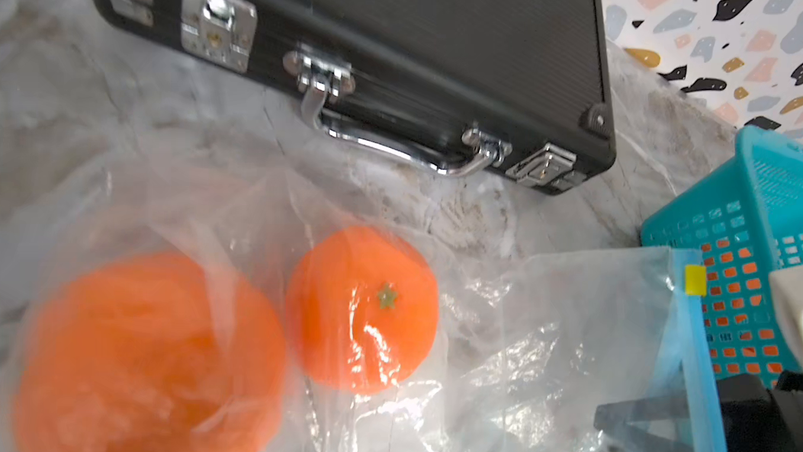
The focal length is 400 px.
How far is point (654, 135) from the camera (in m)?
0.424
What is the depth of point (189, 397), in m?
0.130
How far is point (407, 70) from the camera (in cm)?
19.2
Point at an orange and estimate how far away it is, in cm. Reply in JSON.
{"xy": [363, 305], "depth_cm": 16.5}
